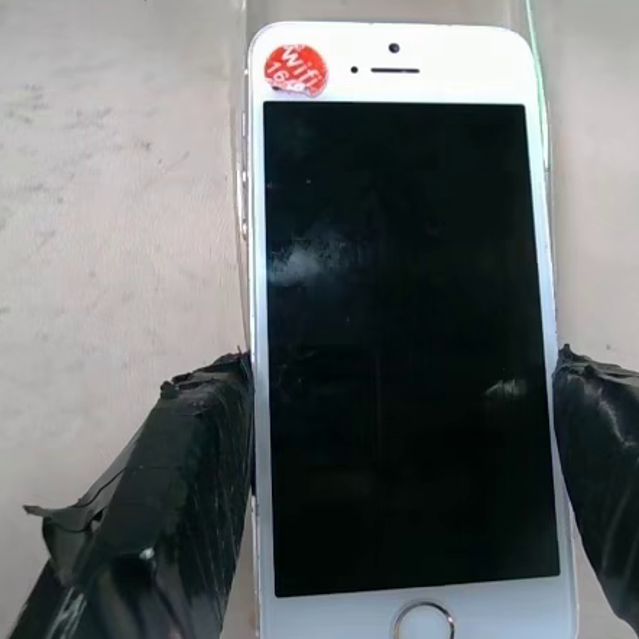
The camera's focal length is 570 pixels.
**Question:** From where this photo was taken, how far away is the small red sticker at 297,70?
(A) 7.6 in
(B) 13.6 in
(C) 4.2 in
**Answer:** C

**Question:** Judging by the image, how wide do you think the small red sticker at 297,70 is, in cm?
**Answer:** 1.2 cm.

